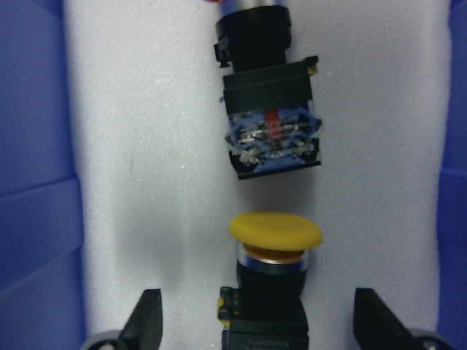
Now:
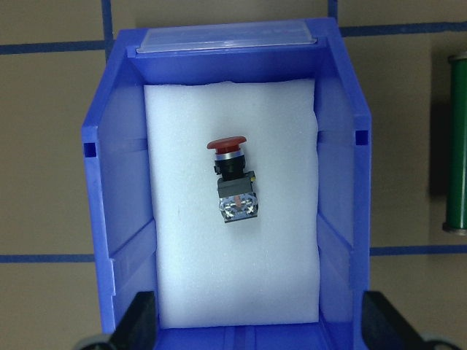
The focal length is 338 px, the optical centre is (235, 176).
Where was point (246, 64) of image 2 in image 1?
out of view
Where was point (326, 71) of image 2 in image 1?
out of view
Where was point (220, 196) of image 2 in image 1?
[231, 111]
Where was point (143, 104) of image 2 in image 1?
out of view
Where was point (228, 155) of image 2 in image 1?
[250, 0]
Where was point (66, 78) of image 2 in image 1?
out of view
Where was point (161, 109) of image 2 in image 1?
out of view
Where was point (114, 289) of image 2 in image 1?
out of view
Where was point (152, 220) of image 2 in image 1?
[73, 179]
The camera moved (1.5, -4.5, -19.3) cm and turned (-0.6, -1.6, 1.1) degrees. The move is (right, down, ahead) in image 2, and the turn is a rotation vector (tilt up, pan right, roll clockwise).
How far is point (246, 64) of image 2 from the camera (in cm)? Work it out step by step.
In image 1: out of view, so can't triangulate
Depth ≈ 31.2 cm
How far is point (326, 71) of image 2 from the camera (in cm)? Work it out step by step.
In image 1: out of view, so can't triangulate
Depth ≈ 29.1 cm
